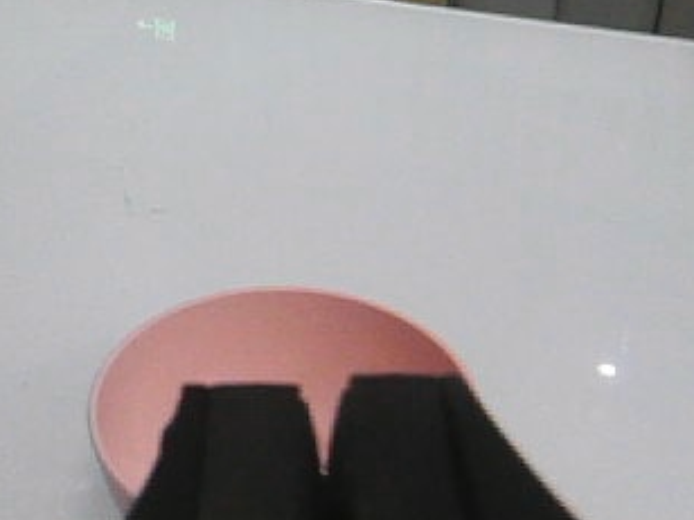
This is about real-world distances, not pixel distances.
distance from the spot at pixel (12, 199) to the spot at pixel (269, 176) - 14.5 centimeters
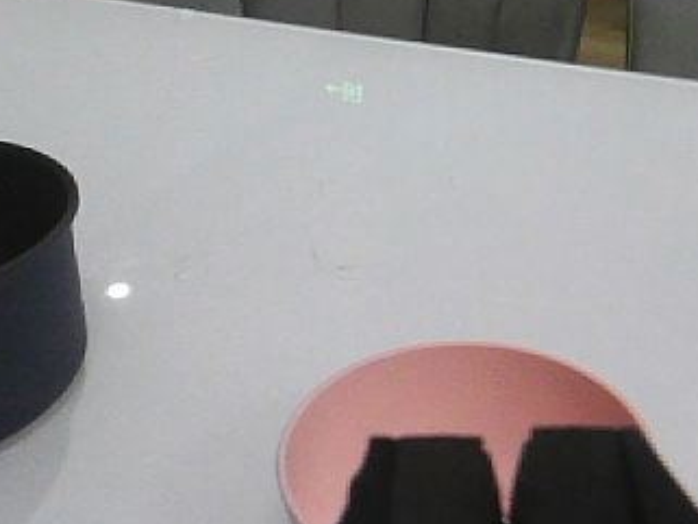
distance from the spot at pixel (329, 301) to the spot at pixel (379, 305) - 2.7 centimeters
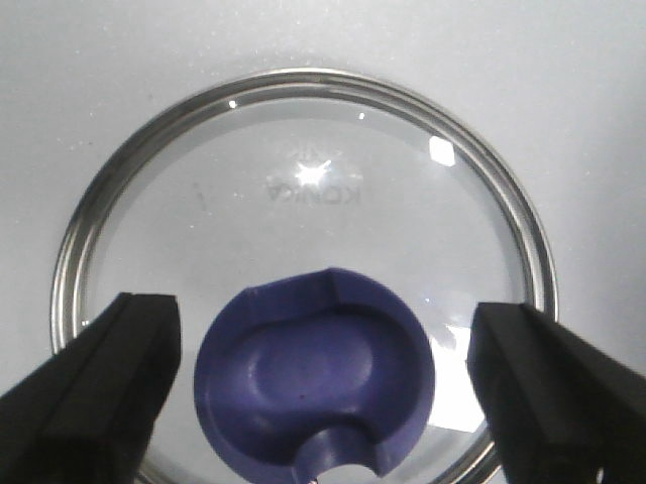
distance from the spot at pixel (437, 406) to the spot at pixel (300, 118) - 11.8 centimeters
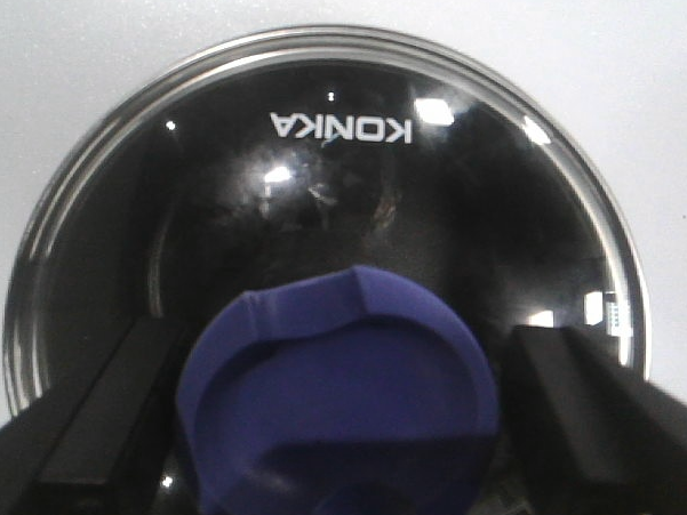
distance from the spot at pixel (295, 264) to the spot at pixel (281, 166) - 2.7 centimeters
